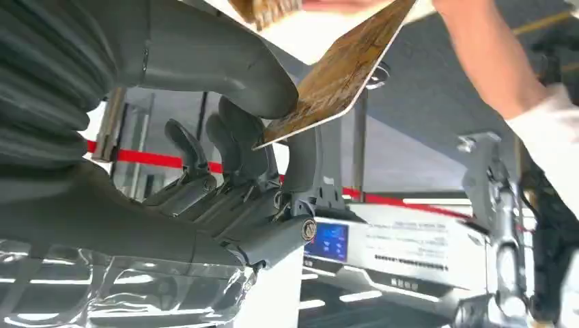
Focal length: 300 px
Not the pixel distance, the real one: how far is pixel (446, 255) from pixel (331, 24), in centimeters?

about 745.5 centimeters

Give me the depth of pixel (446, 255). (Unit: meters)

about 6.665 meters

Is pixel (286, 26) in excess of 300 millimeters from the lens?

yes

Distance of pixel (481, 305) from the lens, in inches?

about 183.2 inches

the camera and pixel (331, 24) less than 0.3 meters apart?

no

